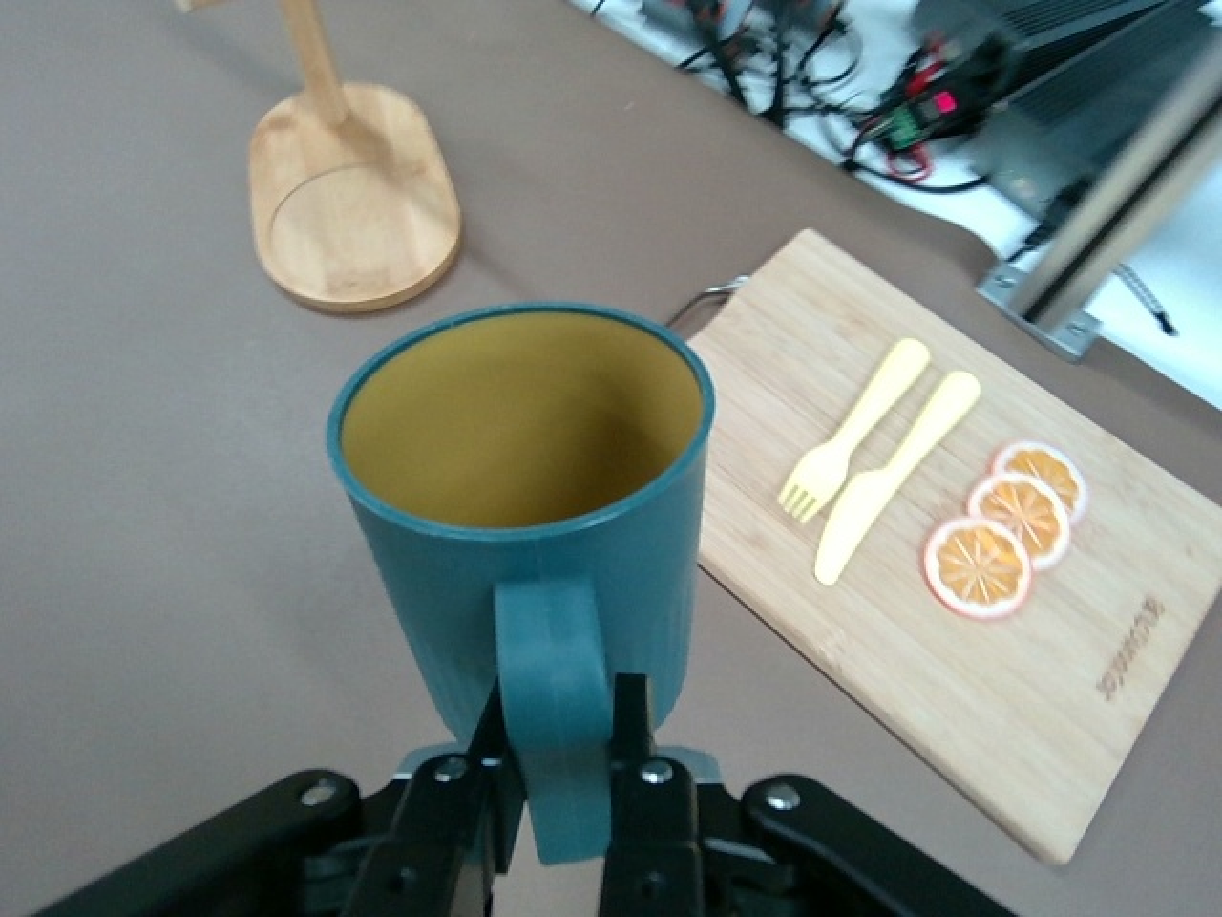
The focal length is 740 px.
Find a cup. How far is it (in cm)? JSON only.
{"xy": [516, 449], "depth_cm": 19.8}
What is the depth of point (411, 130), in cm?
54.7
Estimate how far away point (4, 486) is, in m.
0.42
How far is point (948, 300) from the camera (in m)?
0.51
